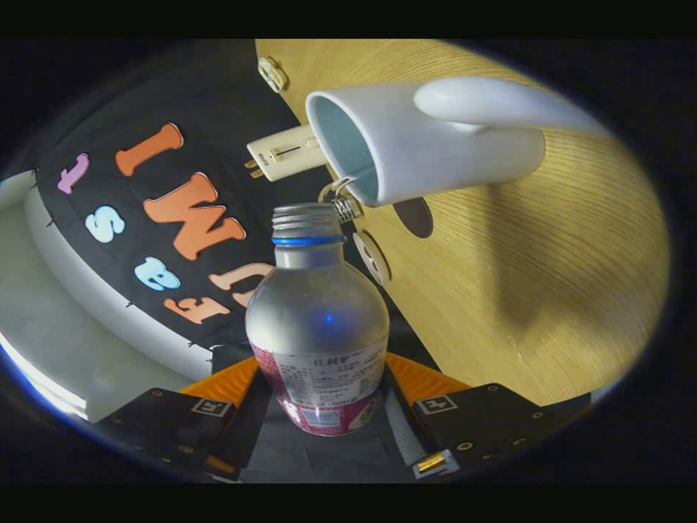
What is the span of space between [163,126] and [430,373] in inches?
37.50

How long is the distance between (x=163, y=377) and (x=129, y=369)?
1.080 ft

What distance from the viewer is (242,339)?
119.8 centimetres

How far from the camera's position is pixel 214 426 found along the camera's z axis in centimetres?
5.2

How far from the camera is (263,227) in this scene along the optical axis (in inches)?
33.59

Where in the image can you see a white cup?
(420,145)

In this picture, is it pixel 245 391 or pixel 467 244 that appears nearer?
pixel 245 391

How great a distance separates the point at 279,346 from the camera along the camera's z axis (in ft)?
0.28

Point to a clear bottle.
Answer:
[316,319]

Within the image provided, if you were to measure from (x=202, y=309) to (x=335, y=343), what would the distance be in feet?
3.81

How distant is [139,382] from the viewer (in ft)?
3.72

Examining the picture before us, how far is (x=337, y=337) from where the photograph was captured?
8.7 cm

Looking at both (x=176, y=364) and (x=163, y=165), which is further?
(x=176, y=364)

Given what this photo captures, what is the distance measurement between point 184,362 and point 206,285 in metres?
0.95

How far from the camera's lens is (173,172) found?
23.64 inches

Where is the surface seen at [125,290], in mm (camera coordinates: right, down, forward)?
(-1061, 147, 759)

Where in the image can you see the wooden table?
(543, 276)

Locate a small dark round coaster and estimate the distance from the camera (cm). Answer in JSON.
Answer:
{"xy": [413, 216], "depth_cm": 33.5}

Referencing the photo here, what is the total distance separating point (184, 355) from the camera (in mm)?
1205

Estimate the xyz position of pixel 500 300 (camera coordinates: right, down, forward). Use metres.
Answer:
(0.159, 0.043, 0.207)
